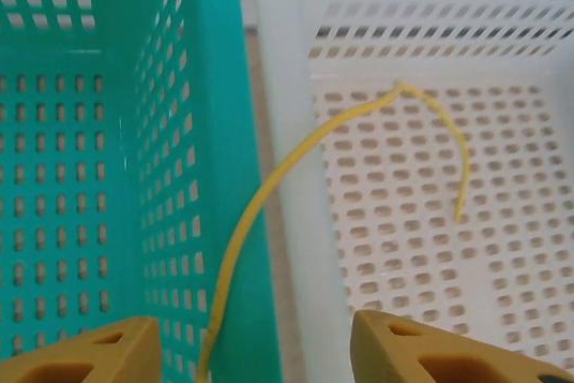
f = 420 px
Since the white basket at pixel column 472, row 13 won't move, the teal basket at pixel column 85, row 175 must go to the right in the image to meet it.
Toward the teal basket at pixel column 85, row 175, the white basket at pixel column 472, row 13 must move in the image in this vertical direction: down.
